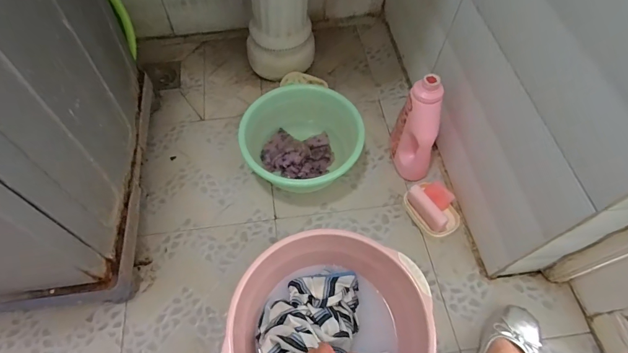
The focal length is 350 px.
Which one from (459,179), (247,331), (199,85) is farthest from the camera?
(199,85)

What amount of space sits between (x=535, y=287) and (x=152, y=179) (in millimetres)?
843

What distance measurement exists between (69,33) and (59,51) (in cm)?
4.5

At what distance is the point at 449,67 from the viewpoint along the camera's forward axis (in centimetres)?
77.9

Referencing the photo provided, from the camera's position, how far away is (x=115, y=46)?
28.36 inches

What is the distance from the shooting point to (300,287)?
0.634m

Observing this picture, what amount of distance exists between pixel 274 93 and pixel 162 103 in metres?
0.353

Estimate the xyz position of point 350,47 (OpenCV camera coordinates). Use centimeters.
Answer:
(10.3, -37.6, 106.5)

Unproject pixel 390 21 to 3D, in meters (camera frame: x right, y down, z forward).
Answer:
(0.227, -0.464, 1.103)

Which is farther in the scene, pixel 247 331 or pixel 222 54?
pixel 222 54

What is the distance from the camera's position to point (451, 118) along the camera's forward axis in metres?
0.790

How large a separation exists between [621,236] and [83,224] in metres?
0.821

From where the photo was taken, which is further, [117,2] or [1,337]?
[117,2]

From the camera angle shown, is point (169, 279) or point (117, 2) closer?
point (169, 279)

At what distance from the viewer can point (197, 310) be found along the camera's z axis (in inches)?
25.95

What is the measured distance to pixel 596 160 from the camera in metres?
0.451

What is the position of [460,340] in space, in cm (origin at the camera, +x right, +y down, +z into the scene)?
(26.7, 30.3, 65.4)

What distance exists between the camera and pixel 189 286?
0.682 metres

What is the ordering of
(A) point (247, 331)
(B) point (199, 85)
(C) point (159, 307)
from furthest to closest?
(B) point (199, 85)
(C) point (159, 307)
(A) point (247, 331)

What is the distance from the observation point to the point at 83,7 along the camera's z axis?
58.8 centimetres

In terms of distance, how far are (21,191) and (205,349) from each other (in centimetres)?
39.8

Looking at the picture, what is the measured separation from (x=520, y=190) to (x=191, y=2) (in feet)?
3.095

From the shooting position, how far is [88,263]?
0.540 metres
